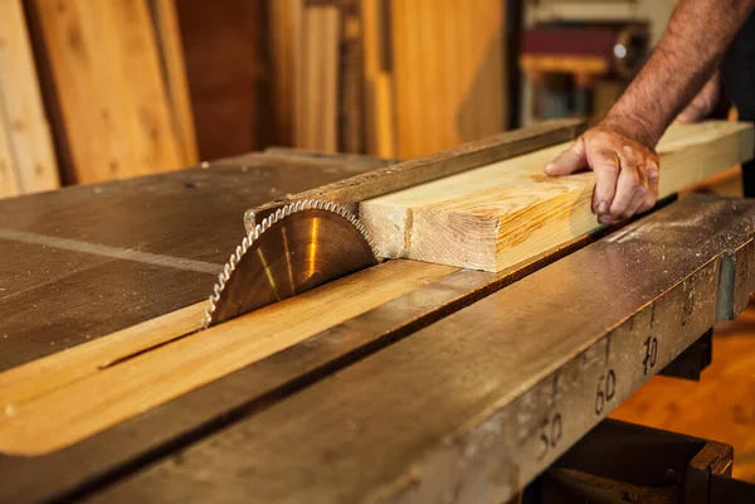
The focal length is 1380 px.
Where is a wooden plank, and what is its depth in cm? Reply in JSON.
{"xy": [430, 168], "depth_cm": 194.1}
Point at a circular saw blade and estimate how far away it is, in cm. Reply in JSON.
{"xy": [290, 258], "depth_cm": 163.8}
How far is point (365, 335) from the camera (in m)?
1.53
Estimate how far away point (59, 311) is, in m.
1.68
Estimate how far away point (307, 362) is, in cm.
147.0
